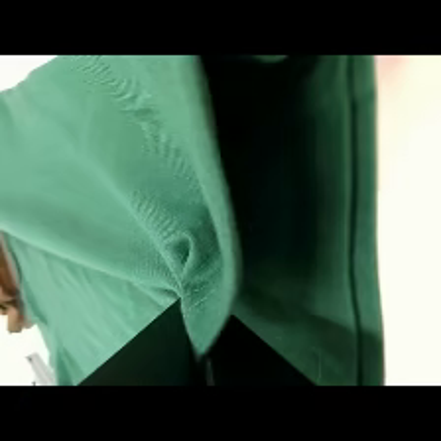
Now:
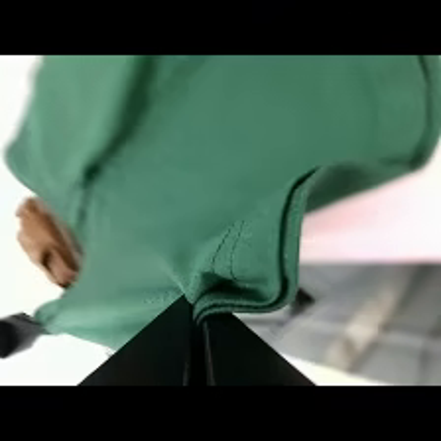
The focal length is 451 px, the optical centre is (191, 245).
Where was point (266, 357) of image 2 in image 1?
on the gripper
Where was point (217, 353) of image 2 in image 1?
on the gripper
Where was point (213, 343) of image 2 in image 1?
on the gripper
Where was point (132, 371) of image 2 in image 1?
on the gripper
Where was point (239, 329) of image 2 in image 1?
on the gripper
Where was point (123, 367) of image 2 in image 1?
on the gripper
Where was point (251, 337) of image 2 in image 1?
on the gripper
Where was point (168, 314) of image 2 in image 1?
on the gripper
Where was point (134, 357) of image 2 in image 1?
on the gripper
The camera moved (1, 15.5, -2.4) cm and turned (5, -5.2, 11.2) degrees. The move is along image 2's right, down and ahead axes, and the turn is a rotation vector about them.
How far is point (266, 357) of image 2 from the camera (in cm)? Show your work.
In image 1: it moves with the camera, so can't triangulate
Depth by eye ≈ 11.3 cm
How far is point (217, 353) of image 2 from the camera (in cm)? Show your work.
In image 1: it moves with the camera, so can't triangulate
Depth by eye ≈ 11.7 cm
